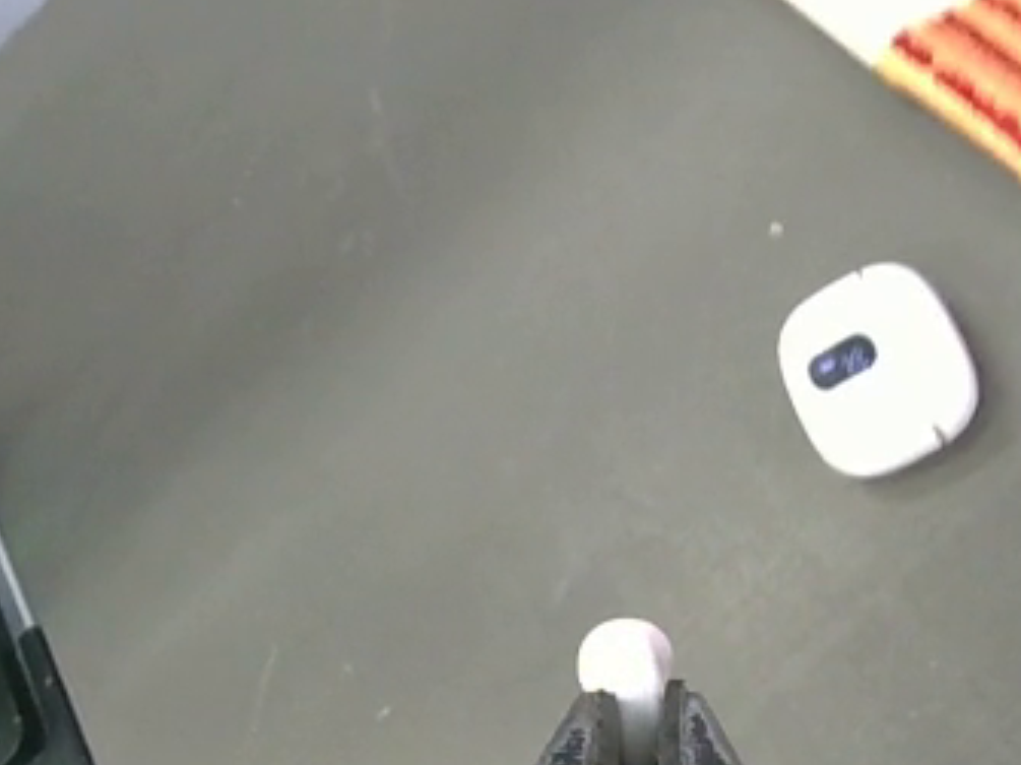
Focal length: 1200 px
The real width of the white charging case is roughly 0.05m.
